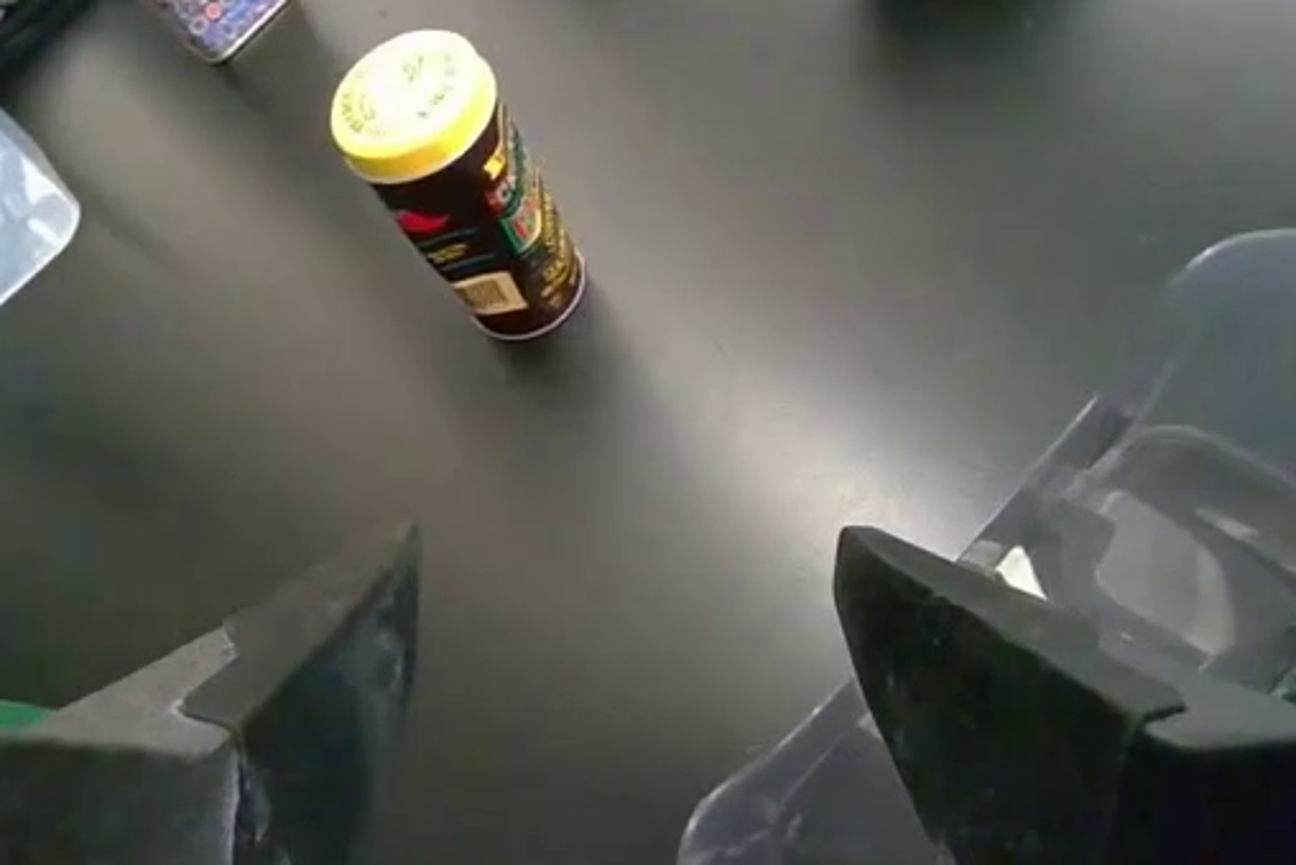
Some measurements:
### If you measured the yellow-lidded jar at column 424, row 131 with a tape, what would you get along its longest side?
Around 11.9 cm

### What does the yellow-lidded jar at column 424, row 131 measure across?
Around 4.7 cm

